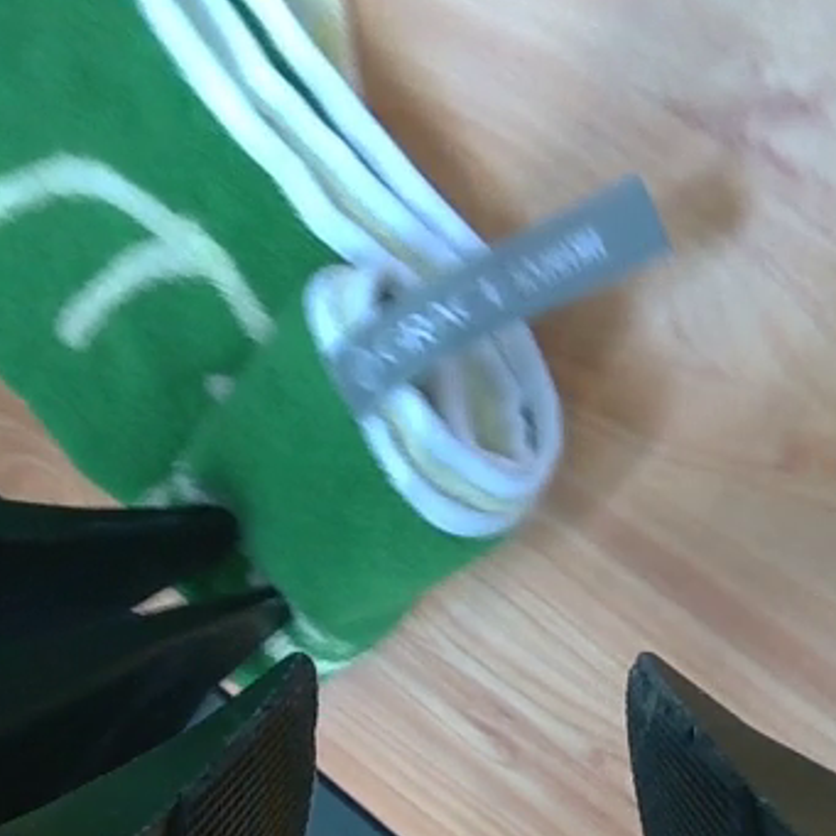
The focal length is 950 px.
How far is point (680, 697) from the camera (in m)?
0.123
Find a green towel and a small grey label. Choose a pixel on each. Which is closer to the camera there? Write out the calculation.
Green towel: pixel (116, 165), depth ≈ 19.4 cm
Small grey label: pixel (579, 251), depth ≈ 13.9 cm
Compare the depths: 13.9 < 19.4
Answer: small grey label
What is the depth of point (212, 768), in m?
0.098
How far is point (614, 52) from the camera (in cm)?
14.7
